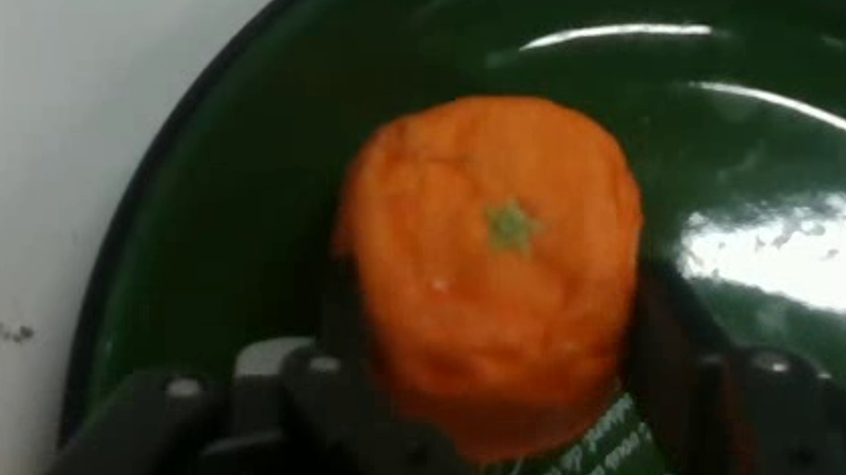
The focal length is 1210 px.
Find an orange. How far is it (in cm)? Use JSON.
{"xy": [492, 262], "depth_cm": 16.9}
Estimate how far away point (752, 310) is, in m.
0.237
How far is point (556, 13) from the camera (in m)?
0.253
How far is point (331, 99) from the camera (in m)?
0.245
